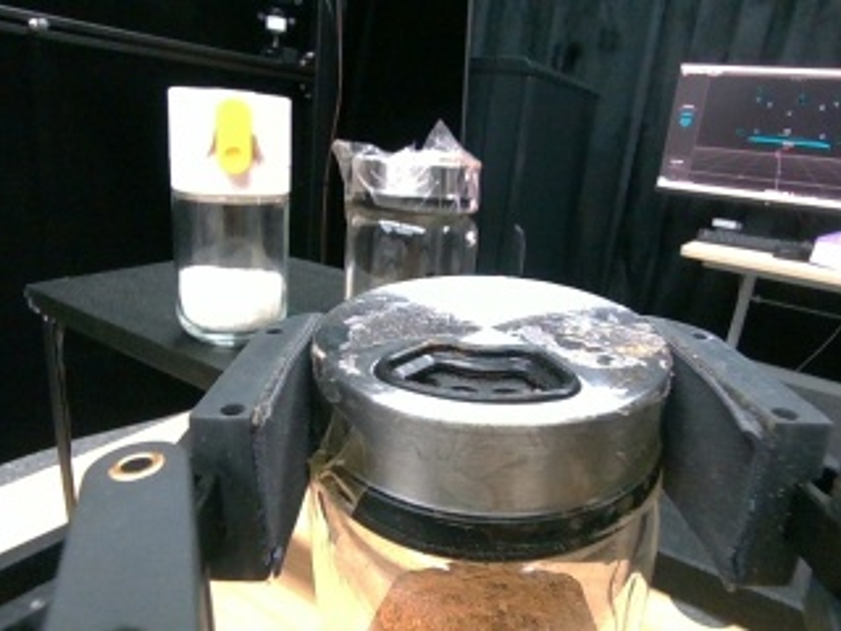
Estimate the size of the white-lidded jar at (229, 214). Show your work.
Real size ≈ 12.9 cm
Endpoints: (229, 90), (229, 345)
Size in pixels = 345 − 90 = 255 px
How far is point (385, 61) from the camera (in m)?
1.474
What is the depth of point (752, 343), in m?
1.739
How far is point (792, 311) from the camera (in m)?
1.675
